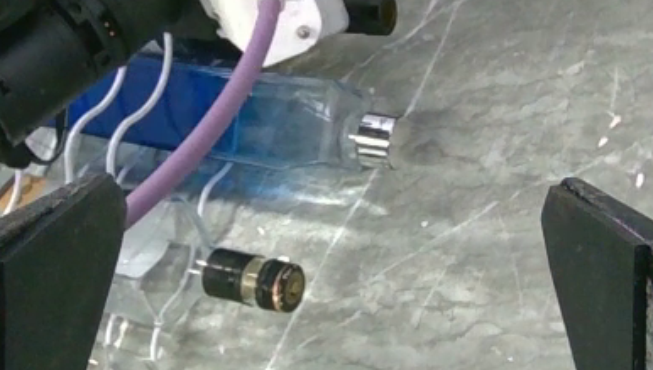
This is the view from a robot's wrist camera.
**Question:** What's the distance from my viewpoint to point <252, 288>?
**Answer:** ~42 cm.

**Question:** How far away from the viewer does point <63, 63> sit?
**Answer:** ~32 cm.

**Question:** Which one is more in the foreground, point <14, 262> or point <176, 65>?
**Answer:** Point <14, 262>.

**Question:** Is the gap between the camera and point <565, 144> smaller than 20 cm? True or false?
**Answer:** False.

